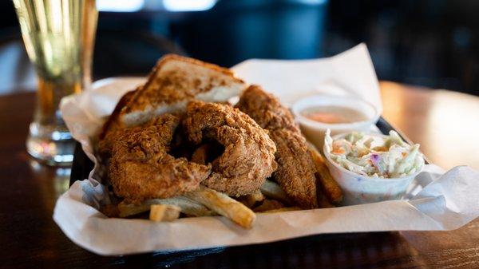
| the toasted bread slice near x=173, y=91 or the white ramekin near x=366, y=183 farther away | the toasted bread slice |
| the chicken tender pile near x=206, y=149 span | 0.156 metres |
